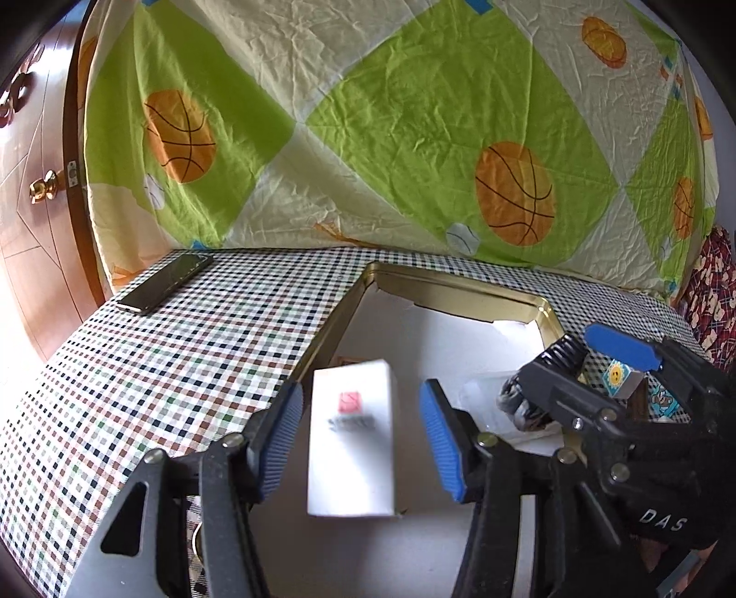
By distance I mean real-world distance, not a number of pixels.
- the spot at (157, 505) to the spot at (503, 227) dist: 46cm.
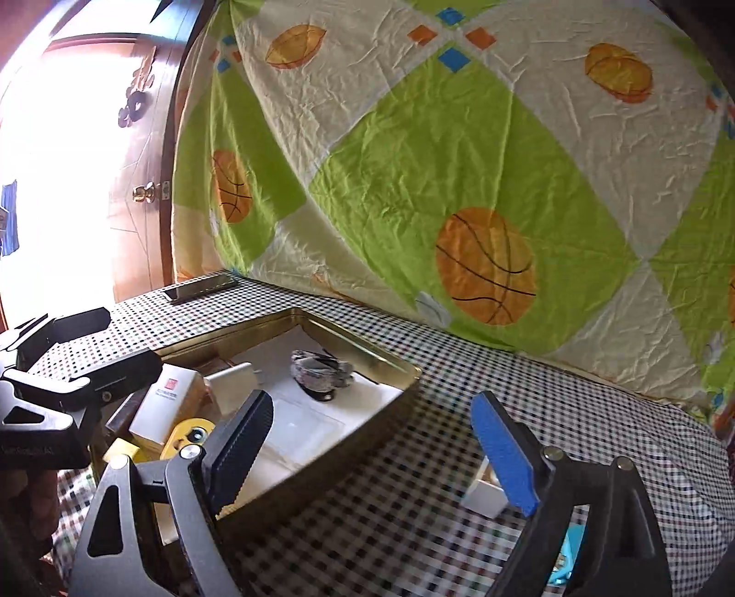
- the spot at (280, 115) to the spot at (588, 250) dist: 54cm.
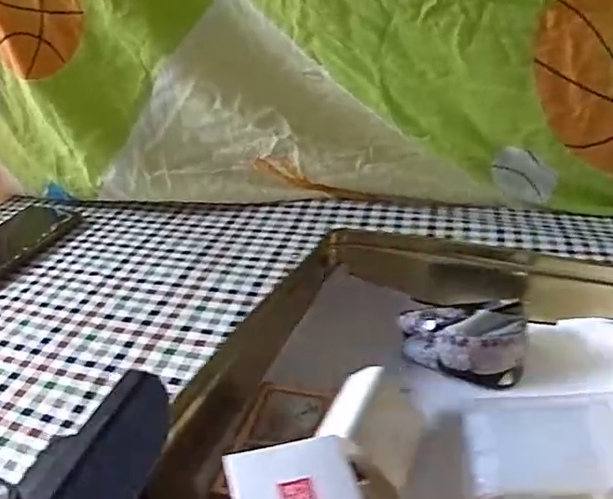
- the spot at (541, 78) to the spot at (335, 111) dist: 17cm.
